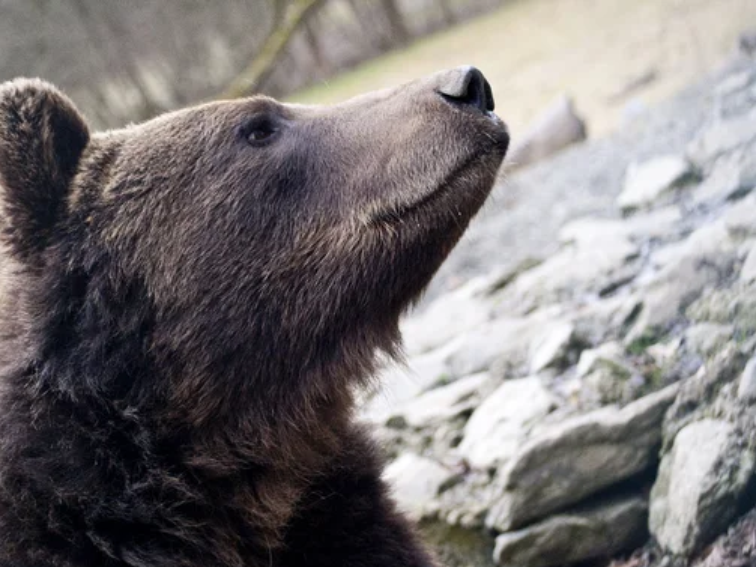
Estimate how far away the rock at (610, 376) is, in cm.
354.1
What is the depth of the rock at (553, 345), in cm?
401.6
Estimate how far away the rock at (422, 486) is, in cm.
382.8
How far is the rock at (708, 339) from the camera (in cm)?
311.2
